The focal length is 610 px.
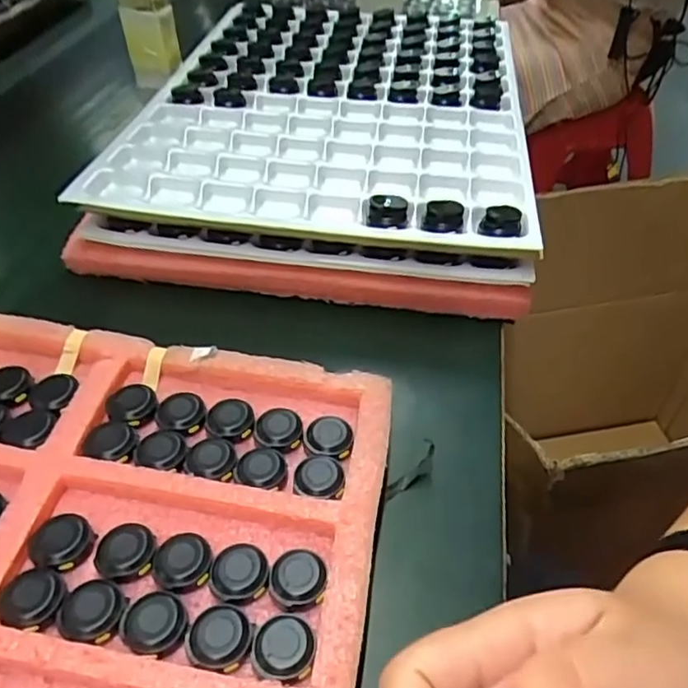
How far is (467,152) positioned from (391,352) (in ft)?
0.627

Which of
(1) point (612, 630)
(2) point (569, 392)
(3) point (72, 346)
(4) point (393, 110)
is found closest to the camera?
(1) point (612, 630)

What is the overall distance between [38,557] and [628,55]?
1.286 m

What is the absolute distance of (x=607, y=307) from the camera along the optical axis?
3.170 ft

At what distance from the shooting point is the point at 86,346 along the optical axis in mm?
419

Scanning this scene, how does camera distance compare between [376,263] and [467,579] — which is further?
[376,263]

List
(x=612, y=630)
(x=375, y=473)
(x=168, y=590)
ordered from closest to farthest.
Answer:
(x=612, y=630), (x=168, y=590), (x=375, y=473)

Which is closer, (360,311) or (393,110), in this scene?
(360,311)

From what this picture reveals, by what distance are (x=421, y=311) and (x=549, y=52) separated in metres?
0.933

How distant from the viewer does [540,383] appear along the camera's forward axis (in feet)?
3.513

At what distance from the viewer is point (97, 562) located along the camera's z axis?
315 mm

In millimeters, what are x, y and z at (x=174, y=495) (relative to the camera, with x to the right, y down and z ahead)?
(-95, 85, 343)

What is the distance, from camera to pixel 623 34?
1127 millimetres

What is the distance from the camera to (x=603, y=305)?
3.145 feet

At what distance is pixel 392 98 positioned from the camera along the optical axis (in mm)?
607

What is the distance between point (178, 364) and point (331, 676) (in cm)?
22.0

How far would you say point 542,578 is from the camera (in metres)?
0.557

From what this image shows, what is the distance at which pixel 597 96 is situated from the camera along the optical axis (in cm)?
122.4

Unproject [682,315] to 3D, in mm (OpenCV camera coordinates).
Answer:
(570, -48, 1024)

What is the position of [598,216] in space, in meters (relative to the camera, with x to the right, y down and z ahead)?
(0.343, -0.172, 0.824)

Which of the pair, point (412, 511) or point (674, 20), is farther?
point (674, 20)

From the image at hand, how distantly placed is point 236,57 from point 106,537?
539mm
